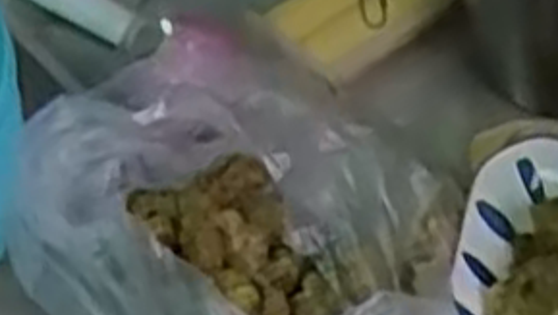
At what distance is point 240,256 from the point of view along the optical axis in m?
0.595

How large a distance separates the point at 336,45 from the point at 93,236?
0.668 ft

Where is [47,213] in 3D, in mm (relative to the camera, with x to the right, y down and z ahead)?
(-106, 26, 607)

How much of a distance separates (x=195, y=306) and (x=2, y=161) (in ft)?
0.346

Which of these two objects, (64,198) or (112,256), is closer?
(112,256)

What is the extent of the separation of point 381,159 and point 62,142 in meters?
0.146

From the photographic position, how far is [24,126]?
1.897 ft

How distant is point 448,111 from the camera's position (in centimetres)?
72.4

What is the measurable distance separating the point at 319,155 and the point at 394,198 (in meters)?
0.041

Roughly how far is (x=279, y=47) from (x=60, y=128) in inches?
5.67

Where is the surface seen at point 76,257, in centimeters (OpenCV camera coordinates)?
(-8.8, 4.4, 57.4)

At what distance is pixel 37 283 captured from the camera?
0.594m

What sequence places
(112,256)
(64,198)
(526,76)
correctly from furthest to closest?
1. (526,76)
2. (64,198)
3. (112,256)

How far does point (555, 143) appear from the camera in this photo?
632 millimetres

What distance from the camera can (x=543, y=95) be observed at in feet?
2.286

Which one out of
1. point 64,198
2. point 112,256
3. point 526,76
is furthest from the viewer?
point 526,76

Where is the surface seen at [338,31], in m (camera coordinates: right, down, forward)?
(0.033, -0.069, 0.714)

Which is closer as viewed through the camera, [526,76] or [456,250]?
[456,250]

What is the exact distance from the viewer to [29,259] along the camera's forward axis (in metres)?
0.589

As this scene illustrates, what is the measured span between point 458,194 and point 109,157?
164mm

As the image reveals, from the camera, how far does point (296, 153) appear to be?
0.581 metres

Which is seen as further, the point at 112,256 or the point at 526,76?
the point at 526,76

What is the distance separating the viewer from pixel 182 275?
57.9cm
